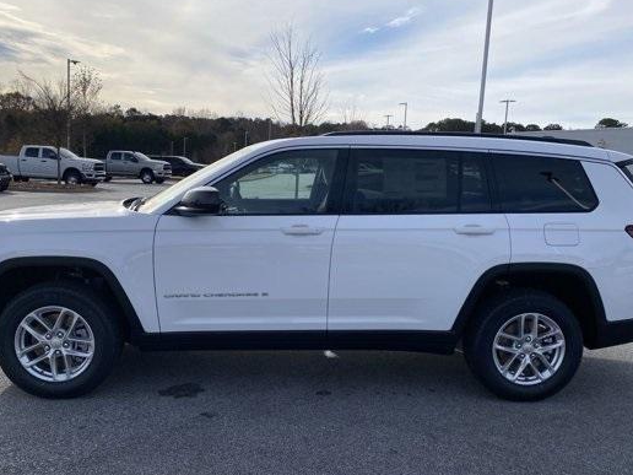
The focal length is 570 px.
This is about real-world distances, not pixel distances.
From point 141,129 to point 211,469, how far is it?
62.2 m

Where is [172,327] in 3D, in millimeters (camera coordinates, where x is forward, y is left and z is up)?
(3967, 1018, -632)

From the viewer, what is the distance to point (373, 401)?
4098 mm

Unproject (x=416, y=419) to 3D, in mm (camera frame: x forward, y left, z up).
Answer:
(3838, -683, -1241)

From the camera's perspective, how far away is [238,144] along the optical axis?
178 feet

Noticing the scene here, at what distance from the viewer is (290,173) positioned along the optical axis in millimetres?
4115

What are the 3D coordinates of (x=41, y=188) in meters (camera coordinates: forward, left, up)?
(26.28, 12.81, 2.28)

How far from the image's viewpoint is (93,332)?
3912mm

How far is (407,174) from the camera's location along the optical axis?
4.13 metres

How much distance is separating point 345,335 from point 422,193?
1169 millimetres

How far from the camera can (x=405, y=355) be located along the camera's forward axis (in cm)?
517

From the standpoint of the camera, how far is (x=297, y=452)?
131 inches

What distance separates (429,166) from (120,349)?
260 cm

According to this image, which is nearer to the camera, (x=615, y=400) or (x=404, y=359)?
(x=615, y=400)

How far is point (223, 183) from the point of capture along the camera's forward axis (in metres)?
4.02

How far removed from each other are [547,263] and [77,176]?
28.3m

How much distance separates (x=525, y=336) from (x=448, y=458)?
1296mm

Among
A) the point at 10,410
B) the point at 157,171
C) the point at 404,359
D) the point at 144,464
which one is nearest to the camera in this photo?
the point at 144,464

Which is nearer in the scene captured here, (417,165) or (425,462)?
(425,462)

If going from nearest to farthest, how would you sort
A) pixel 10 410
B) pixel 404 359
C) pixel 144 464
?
1. pixel 144 464
2. pixel 10 410
3. pixel 404 359

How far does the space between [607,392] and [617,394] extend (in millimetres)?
69

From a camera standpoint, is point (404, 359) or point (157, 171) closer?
point (404, 359)

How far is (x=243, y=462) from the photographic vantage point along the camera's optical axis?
320cm
